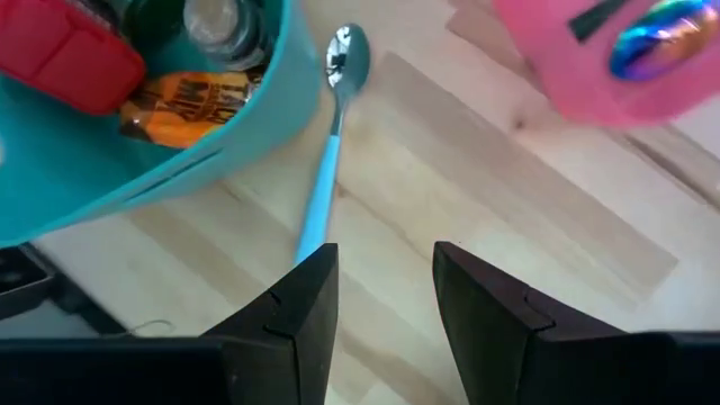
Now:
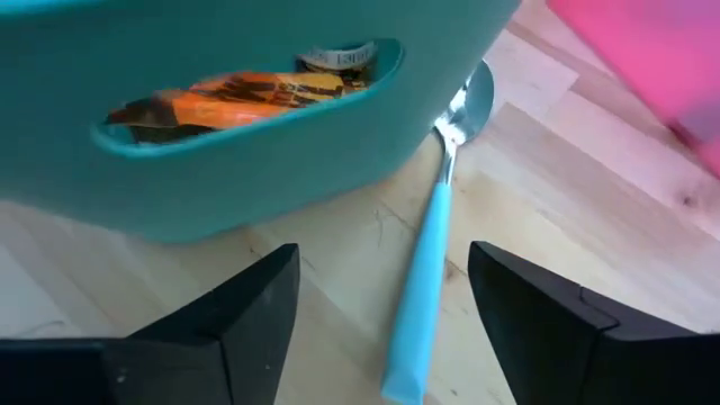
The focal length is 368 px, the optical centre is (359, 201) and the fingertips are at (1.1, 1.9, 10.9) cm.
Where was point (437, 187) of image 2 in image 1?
[329, 139]
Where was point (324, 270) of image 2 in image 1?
[266, 195]
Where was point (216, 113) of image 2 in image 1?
[172, 131]
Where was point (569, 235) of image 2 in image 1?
[423, 160]
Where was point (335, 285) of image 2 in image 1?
[272, 204]
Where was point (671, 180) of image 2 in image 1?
[511, 108]
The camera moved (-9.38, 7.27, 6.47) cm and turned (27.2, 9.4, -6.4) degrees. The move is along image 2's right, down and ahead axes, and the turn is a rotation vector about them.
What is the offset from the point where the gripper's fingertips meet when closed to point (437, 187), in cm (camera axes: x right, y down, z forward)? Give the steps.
In image 1: (329, 139)
Lens distortion: small
Without the rotation = (329, 139) rotated by (-27.2, -9.4, 6.4) degrees = (261, 312)
Parallax in x = 261 - 437 = -176 px
Pixels from centre = 261 - 359 = -98 px
Depth = (focal length * move right - pixels from centre * move ahead) / parallax = (368 * (-9.38) - (-98) * 6.47) / (-176) = (-3451.84 - (-634.06)) / (-176) = -2817.78 / (-176) = 16.0 cm
Right of the camera = (x - centre x) * depth / focal length = (437 - 359) * 16.0 / 368 = 3.4 cm
Down from the camera = (y - centre y) * depth / focal length = (187 - 201) * 16.0 / 368 = -0.6 cm
From the fingertips = (right, down, depth) - fingertips = (3.4, -0.6, 16.0) - (1.1, 1.9, 10.9) = (2.3, -2.5, 5.1) cm
Between the fingers? no
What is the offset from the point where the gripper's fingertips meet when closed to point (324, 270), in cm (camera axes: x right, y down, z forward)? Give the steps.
In image 1: (266, 195)
Lens distortion: small
Without the rotation = (266, 195) rotated by (-27.2, -9.4, 6.4) degrees = (173, 371)
Parallax in x = 173 - 324 = -151 px
Pixels from centre = 173 - 359 = -186 px
Depth = (focal length * move right - pixels from centre * move ahead) / parallax = (368 * (-9.38) - (-186) * 6.47) / (-151) = (-3451.84 - (-1203.42)) / (-151) = -2248.42 / (-151) = 14.9 cm
Right of the camera = (x - centre x) * depth / focal length = (324 - 359) * 14.9 / 368 = -1.4 cm
Down from the camera = (y - centre y) * depth / focal length = (270 - 201) * 14.9 / 368 = 2.8 cm
From the fingertips = (right, down, depth) - fingertips = (-1.4, 2.8, 14.9) - (1.1, 1.9, 10.9) = (-2.5, 0.9, 4.0) cm
Between the fingers? no
